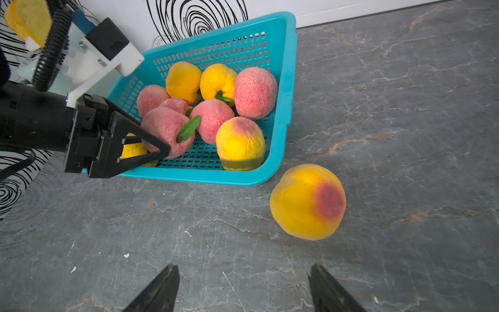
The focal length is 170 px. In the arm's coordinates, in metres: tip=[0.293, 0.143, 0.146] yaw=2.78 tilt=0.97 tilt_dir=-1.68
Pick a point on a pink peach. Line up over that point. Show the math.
Pink peach: pixel (215, 112)
Where the gripper would land: (284, 251)
Gap right in the picture: about -0.086 m
Gap up in the picture: about 0.187 m
Picture right, in the arm's axes = (cos(yaw), sin(yaw)) = (cos(2.78), sin(2.78)) = (-0.935, 0.354)
Picture up, in the arm's axes = (-sin(yaw), cos(yaw)) = (-0.354, -0.935)
Move = gap right * picture right + gap up * picture up = -0.086 * (-0.935, 0.354) + 0.187 * (-0.354, -0.935) = (0.014, -0.205) m
Goal = tip + move = (0.293, 0.143) + (0.014, -0.205) = (0.307, -0.062) m
Length of the move = sqrt(0.014^2 + (-0.205)^2) = 0.205 m
Lined up to begin with (within 0.02 m)? 0.205 >= 0.02, so no
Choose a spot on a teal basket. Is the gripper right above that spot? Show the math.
Teal basket: pixel (258, 42)
Where the gripper would land: (284, 251)
Gap right in the picture: about -0.008 m
Gap up in the picture: about 0.308 m
Picture right, in the arm's axes = (cos(yaw), sin(yaw)) = (cos(2.78), sin(2.78)) = (-0.935, 0.354)
Picture up, in the arm's axes = (-sin(yaw), cos(yaw)) = (-0.354, -0.935)
Move = gap right * picture right + gap up * picture up = -0.008 * (-0.935, 0.354) + 0.308 * (-0.354, -0.935) = (-0.102, -0.291) m
Goal = tip + move = (0.293, 0.143) + (-0.102, -0.291) = (0.191, -0.148) m
Length of the move = sqrt((-0.102)^2 + (-0.291)^2) = 0.308 m
Lined up (within 0.02 m)? 0.308 >= 0.02, so no
